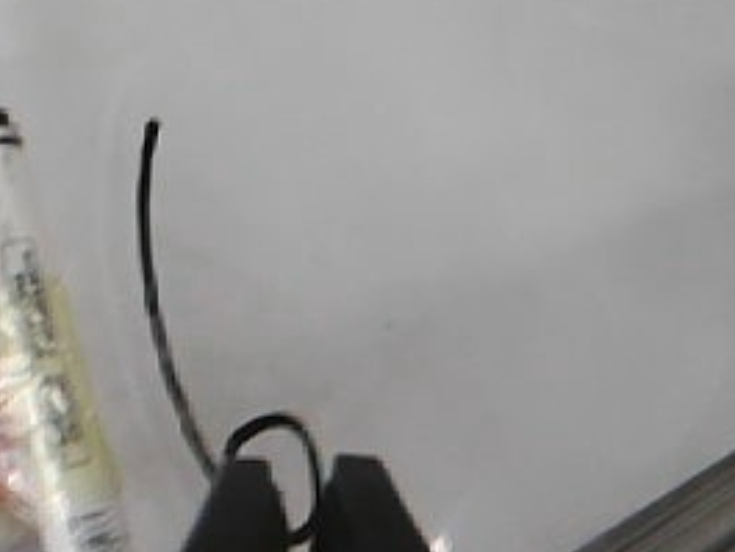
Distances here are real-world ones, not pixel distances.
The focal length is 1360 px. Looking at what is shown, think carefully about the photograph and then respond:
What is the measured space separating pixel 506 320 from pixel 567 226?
4.1 cm

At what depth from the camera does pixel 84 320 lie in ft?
0.94

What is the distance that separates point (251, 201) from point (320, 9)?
0.07m

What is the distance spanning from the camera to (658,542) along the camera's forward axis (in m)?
0.36

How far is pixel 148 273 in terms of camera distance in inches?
11.78

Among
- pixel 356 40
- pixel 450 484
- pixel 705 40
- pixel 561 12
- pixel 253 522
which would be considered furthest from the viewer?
pixel 705 40

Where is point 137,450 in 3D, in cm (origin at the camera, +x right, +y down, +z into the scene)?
(-4.8, 3.6, 28.5)

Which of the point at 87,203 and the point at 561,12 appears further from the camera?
the point at 561,12

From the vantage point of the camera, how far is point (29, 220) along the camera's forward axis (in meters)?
0.26

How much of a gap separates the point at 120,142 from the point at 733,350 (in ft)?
0.65

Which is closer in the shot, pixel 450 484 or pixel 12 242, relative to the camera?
pixel 12 242

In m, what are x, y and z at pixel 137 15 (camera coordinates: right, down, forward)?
(-0.055, -0.062, 0.320)

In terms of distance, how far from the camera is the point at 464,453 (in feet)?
1.09

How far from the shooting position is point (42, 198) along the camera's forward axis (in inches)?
11.44

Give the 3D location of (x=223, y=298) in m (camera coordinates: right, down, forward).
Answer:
(-0.033, 0.005, 0.309)

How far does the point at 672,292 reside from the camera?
400 millimetres

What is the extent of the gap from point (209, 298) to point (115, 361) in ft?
0.09

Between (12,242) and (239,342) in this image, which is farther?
(239,342)

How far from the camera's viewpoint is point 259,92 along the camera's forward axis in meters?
0.33

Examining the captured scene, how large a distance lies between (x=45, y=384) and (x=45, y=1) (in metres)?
0.10

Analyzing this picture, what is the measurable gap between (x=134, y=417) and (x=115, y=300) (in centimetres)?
2.6

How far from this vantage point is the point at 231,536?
9.8cm

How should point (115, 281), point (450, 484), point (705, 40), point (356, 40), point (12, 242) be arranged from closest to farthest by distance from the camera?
1. point (12, 242)
2. point (115, 281)
3. point (450, 484)
4. point (356, 40)
5. point (705, 40)
